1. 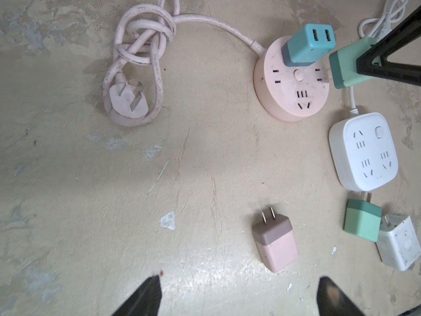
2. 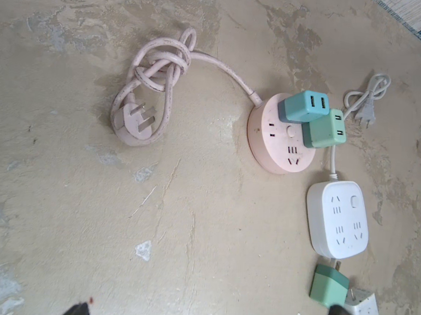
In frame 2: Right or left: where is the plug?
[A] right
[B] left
B

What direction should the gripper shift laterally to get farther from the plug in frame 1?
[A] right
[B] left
B

